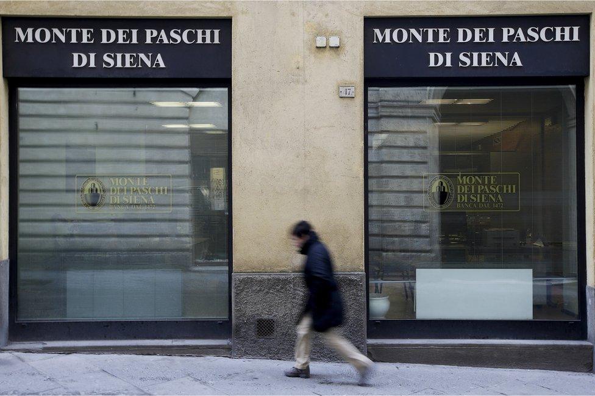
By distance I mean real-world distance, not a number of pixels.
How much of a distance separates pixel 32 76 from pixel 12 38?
21.7 inches

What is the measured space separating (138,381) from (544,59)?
6.39 meters

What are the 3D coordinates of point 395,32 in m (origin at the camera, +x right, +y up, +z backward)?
(1.28, 2.17, -7.24)

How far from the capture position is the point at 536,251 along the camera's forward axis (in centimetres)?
746

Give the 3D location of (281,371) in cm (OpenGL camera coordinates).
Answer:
(-19, -204, -650)

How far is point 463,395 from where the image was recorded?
19.5 ft

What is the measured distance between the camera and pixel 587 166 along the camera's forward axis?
7.24 meters

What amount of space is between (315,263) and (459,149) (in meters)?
3.05

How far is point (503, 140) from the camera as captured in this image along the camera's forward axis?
7.48 metres

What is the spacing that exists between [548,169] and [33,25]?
710 cm

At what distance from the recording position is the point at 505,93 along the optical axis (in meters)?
7.50

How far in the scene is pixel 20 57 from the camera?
7.20 metres

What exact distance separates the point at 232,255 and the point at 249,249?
0.33 metres

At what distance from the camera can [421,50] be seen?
286 inches

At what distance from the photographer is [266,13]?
7074 millimetres

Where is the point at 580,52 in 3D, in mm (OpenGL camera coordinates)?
(3693, 1892, -7195)

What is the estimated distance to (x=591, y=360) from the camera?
7062 millimetres

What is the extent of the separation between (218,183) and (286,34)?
214 cm
